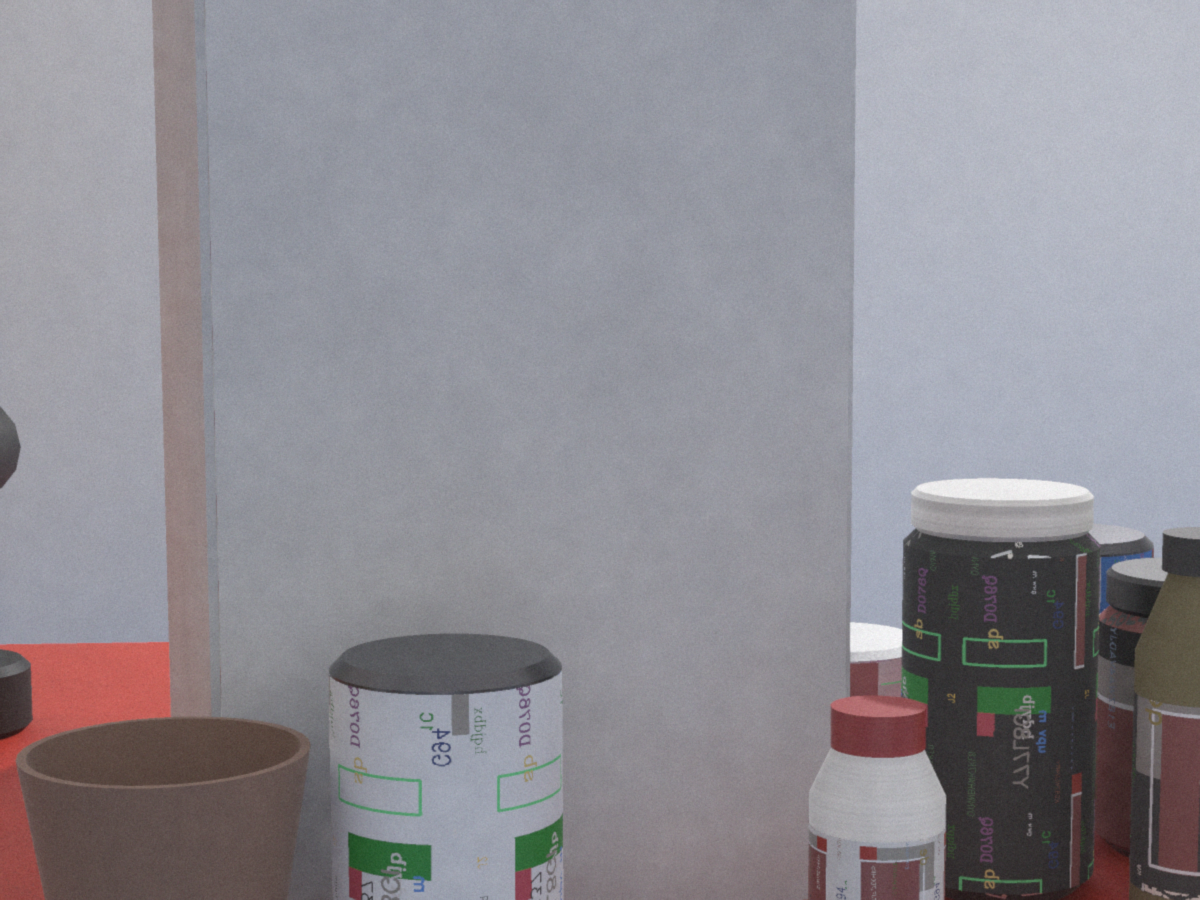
**Which object, the surface at (130,709) or the jar at pixel (1007,678), has more distance to the camera?**
the surface at (130,709)

**What distance separates the jar at pixel (1007,678) from the surface at (130,709)?**
506 mm

**In terms of distance to the camera, which is greater: the surface at (739,273) or the surface at (1025,279)?**
the surface at (1025,279)

**The surface at (313,521) vs the surface at (163,593), which is nearer the lens?**
the surface at (313,521)

**how far between the bottle at pixel (877,806) and the surface at (163,593)**
4060 mm

**how far is it the surface at (706,15) to the surface at (569,688)**
238 mm

**How far off is the bottle at pixel (877,806) from whoever took this picture?**
660 mm

**Please verify whether the lens is less than 490 mm from the surface at (569,688).**
no

